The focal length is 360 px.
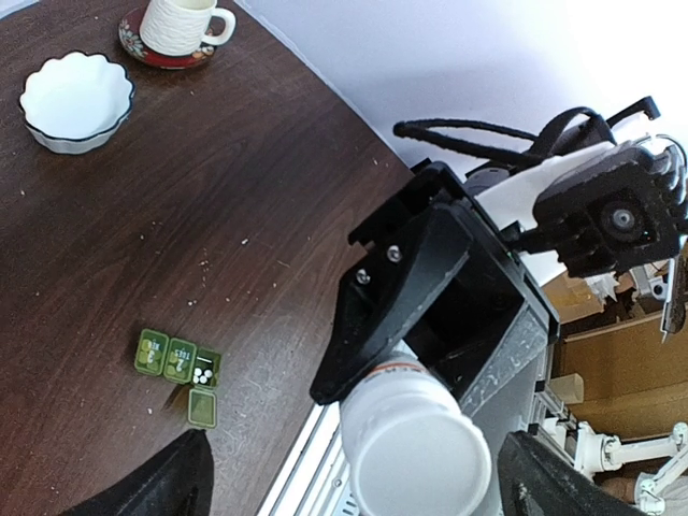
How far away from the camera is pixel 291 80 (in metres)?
0.56

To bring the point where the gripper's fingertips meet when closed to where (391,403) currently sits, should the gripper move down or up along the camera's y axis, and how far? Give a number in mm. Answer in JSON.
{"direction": "up", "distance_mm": 23}

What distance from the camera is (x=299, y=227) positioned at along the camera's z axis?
48.2 centimetres

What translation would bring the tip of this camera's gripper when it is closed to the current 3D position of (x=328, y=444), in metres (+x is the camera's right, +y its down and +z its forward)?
(-0.032, 0.161, 0.312)

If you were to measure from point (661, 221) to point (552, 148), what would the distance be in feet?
0.37

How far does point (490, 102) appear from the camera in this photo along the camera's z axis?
0.58 metres

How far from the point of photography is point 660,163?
7.3 centimetres

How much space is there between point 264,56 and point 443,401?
0.64m

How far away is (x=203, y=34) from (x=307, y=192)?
0.978 ft

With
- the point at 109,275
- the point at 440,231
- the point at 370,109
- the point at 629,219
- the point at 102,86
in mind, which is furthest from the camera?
the point at 370,109

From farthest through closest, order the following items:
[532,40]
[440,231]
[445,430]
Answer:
[532,40]
[440,231]
[445,430]

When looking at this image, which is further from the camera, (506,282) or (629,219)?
(506,282)

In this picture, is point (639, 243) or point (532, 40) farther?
point (532, 40)

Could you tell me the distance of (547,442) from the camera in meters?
0.68

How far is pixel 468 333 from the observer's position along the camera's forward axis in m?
0.15

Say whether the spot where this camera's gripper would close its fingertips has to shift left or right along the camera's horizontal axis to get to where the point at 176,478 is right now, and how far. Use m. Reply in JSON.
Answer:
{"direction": "left", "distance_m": 0.045}

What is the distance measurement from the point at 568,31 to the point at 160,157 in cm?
63.8

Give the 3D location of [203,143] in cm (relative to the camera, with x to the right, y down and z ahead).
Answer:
(-19.6, -16.4, 42.6)

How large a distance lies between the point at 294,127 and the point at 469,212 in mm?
461

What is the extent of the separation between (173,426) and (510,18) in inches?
28.85

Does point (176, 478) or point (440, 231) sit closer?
point (176, 478)

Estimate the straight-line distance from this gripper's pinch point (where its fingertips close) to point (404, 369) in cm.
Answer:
2.9

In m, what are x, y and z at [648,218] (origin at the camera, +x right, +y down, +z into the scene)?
(0.087, -0.015, 0.082)

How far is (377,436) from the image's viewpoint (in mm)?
67

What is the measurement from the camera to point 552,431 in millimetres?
735

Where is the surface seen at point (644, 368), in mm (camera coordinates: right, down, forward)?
(2126, 724, 1991)

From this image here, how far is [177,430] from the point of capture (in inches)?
12.18
